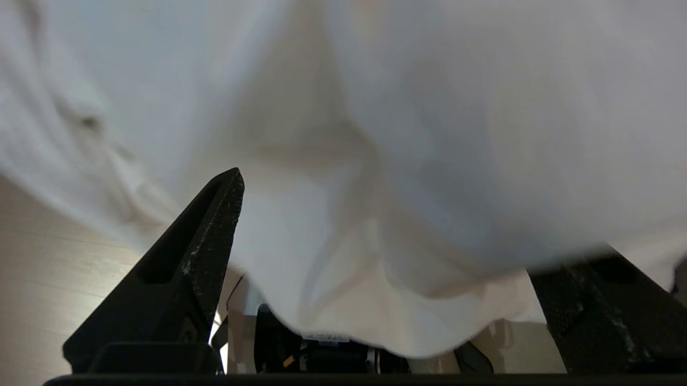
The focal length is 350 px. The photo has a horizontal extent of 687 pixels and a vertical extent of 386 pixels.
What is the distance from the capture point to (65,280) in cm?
30.5

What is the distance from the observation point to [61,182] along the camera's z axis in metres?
0.243

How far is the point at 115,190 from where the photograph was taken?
0.806 feet

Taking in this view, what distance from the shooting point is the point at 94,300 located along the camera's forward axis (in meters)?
0.312

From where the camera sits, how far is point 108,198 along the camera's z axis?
245 millimetres
